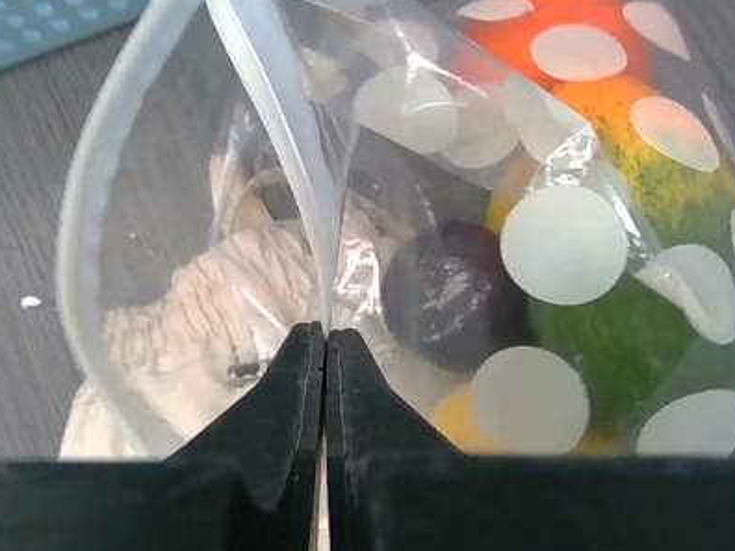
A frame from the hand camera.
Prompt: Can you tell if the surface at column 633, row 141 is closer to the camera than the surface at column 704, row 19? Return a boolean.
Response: true

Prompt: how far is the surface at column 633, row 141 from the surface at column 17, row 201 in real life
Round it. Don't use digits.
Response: twenty-eight centimetres

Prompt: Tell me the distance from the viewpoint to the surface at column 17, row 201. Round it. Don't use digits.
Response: thirty-four centimetres

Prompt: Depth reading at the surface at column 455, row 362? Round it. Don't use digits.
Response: seventeen centimetres

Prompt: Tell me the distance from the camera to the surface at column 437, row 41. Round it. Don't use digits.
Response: eighteen centimetres

